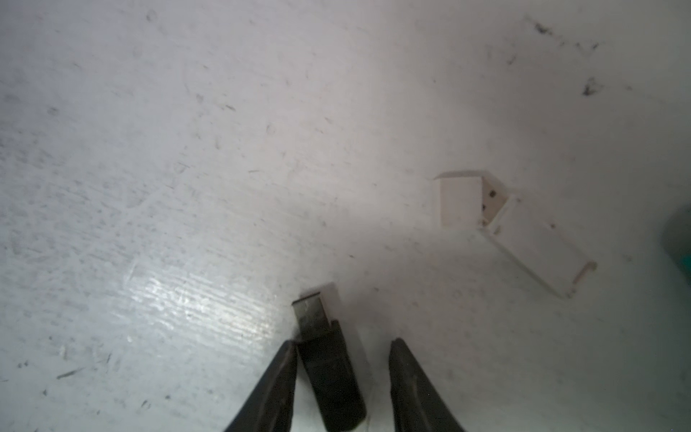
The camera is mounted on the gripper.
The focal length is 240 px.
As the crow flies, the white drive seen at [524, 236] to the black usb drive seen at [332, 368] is 3 inches.
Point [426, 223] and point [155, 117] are 4 inches apart.
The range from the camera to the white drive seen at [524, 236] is 4 inches.
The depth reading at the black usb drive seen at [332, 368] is 4 inches.
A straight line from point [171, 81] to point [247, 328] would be 4 inches long.
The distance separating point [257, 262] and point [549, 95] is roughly 5 inches.
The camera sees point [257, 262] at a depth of 4 inches.
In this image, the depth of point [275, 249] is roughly 4 inches.
